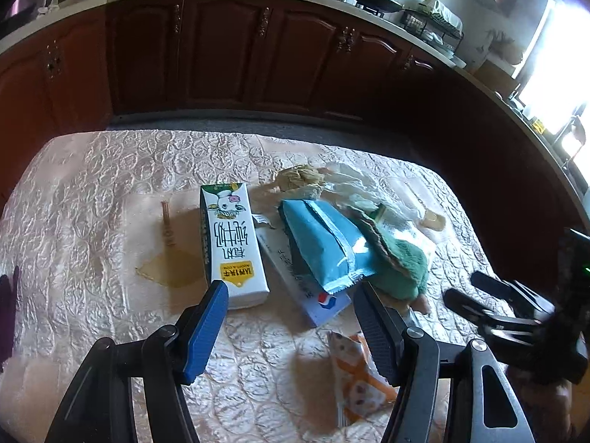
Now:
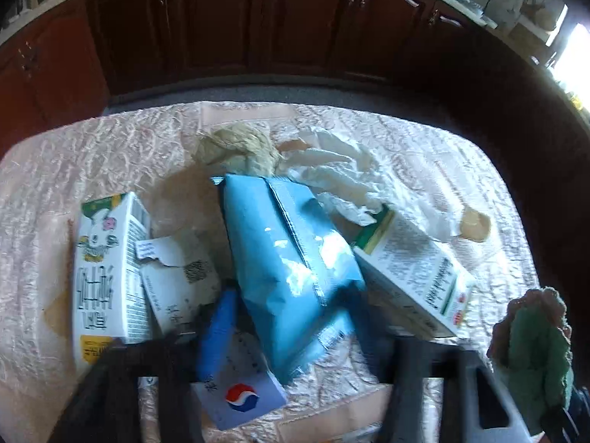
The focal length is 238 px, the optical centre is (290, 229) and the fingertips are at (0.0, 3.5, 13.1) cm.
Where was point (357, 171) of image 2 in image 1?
[363, 186]
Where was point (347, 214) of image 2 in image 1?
[363, 206]
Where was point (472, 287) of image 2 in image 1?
[435, 254]
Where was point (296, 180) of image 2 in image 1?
[331, 190]
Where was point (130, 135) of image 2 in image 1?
[208, 148]
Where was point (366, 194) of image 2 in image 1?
[371, 196]
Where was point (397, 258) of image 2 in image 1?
[389, 228]
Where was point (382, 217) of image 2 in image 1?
[380, 208]
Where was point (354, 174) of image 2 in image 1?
[362, 187]
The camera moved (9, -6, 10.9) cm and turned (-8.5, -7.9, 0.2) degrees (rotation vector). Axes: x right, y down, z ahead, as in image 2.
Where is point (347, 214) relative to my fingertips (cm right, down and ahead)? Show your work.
Match in image 1: (363, 206)
Lens distortion: small
Corrected for the turn = (363, 206) rotated by (8.5, 7.9, -0.2) degrees = (403, 167)
Shift in x = 403 - 347 = 56 px
Pixels from centre = 403 - 290 = 113 px
Depth = (focal length · move right - pixels from centre · move ahead) / shift = (238 · 9 - 113 · 10.9) / 56 = (2142 - 1231.7) / 56 = 910.3 / 56 = 16.3 cm
Right of the camera = (x - centre x) · depth / focal length = (347 - 290) · 16.3 / 238 = 3.9 cm
Down from the camera = (y - centre y) · depth / focal length = (214 - 229) · 16.3 / 238 = -1.0 cm
From the fingertips = (right, down, depth) - fingertips = (3.9, -1.0, 16.3) - (0.0, 3.5, 13.1) = (3.9, -4.5, 3.2) cm
Between the fingers? no
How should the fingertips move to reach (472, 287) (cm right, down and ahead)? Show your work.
Match in image 1: (435, 254)
Lens distortion: too large to triangulate
Estimated depth ≈ 14.0 cm
Right of the camera ≈ 14.1 cm
Down from the camera ≈ 4.5 cm
From the fingertips = (right, down, depth) - fingertips = (14.1, 4.5, 14.0) - (0.0, 3.5, 13.1) = (14.1, 1.0, 0.9) cm
Between the fingers? no
